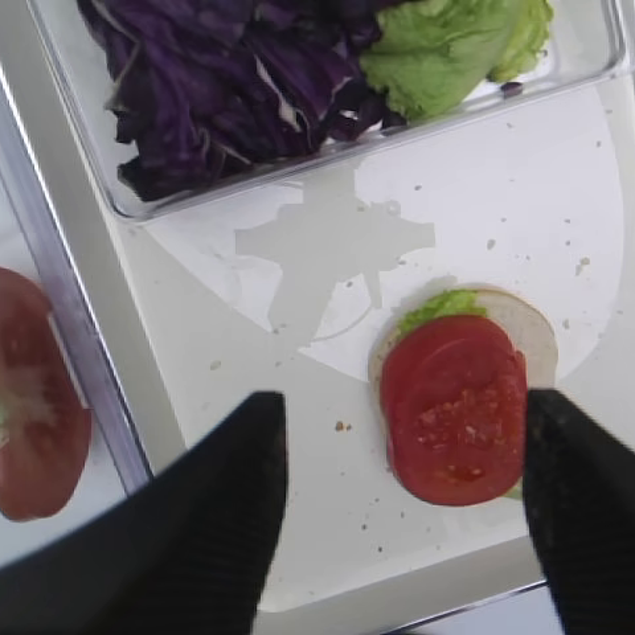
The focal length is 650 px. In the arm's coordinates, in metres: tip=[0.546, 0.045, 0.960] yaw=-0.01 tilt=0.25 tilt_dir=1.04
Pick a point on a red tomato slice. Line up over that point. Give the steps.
Red tomato slice: at (35, 426)
Going straight down, the gripper lands at: (352, 291)
Offset right in the picture ≈ -0.120 m
Offset up in the picture ≈ -0.041 m
Picture right, in the arm's axes = (cos(yaw), sin(yaw)) = (cos(-0.01), sin(-0.01)) = (1.000, -0.010)
Picture up, in the arm's axes = (-sin(yaw), cos(yaw)) = (0.010, 1.000)
Move = offset right × picture right + offset up × picture up = -0.120 × (1.000, -0.010) + (-0.041) × (0.010, 1.000) = (-0.120, -0.040) m
Target = tip + move = (0.546, 0.045) + (-0.120, -0.040) = (0.426, 0.005) m
Length of the move = √((-0.120)² + (-0.040)²) = 0.126 m
Lined up before moving (within 0.02 m)? 0.126 ≥ 0.02, so no
